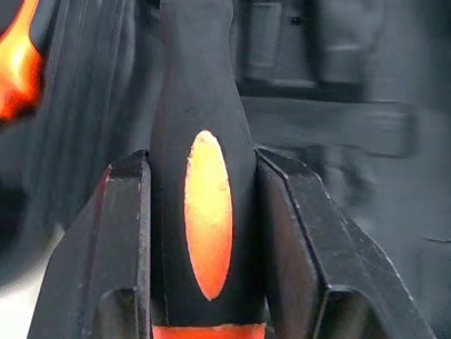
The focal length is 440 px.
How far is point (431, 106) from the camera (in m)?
0.13
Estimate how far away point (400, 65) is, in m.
0.14
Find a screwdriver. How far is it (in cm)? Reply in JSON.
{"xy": [207, 279], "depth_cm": 7.4}
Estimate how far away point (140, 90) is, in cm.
12.8
